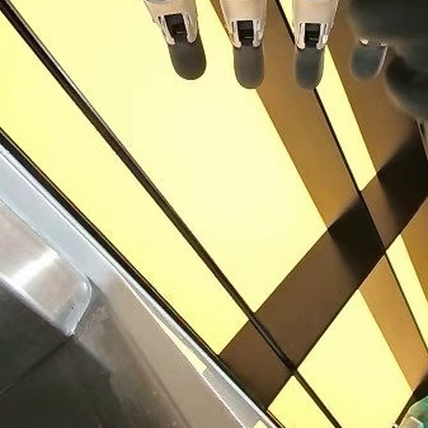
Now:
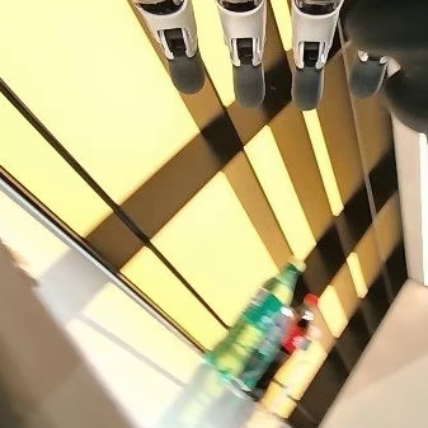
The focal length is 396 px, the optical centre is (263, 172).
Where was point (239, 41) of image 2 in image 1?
moved
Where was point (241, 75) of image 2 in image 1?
moved
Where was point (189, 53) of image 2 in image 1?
moved
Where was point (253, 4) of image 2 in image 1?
moved
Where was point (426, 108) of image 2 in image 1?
on the gripper
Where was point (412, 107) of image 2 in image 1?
on the gripper
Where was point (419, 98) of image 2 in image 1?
on the gripper
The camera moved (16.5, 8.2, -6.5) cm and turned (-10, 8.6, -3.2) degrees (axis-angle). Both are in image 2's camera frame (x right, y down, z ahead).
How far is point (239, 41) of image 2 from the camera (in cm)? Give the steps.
Match in image 1: it moved, so can't triangulate
Estimated depth ≈ 15.1 cm
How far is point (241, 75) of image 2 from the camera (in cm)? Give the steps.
Match in image 1: it moved, so can't triangulate
Estimated depth ≈ 16.8 cm
